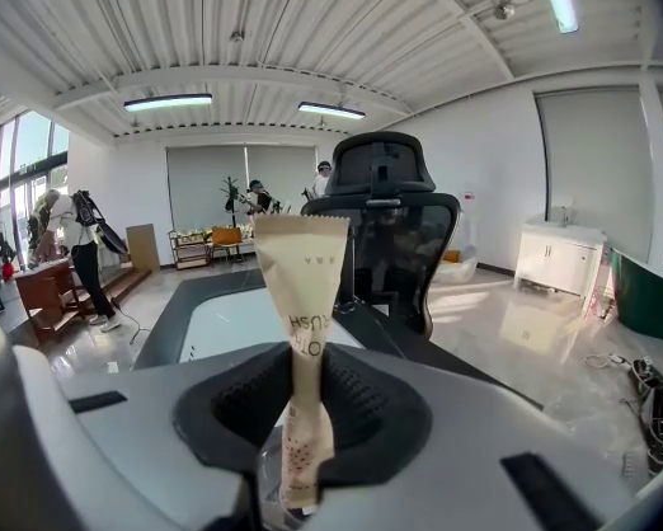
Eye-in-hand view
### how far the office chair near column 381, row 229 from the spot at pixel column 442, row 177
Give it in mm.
3239 millimetres

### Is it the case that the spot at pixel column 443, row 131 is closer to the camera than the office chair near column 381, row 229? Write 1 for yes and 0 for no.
0

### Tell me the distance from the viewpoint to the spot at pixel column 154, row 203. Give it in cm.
284.5 centimetres

